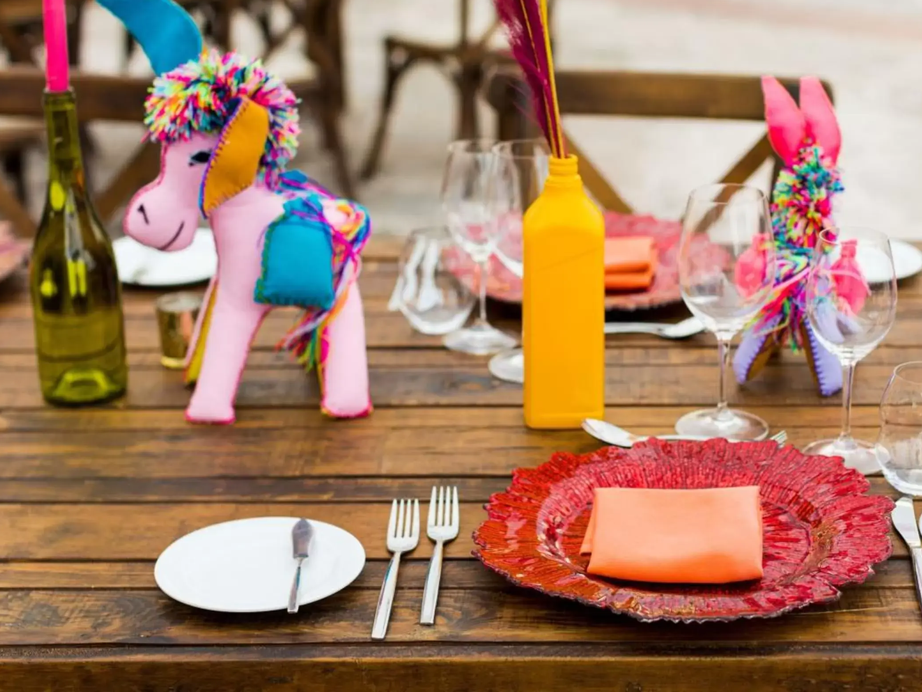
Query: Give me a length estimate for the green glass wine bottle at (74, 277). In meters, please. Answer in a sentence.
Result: Taking its longest dimension, the green glass wine bottle at (74, 277) measures about 0.29 m.
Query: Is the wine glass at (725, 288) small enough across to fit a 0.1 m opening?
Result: Yes.
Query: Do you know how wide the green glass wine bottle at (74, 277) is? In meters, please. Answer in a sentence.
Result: A gripper closing on the green glass wine bottle at (74, 277) needs an opening of about 0.08 m.
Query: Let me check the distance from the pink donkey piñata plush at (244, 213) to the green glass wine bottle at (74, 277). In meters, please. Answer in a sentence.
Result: Measured point to point, the pink donkey piñata plush at (244, 213) and the green glass wine bottle at (74, 277) are 0.19 m apart.
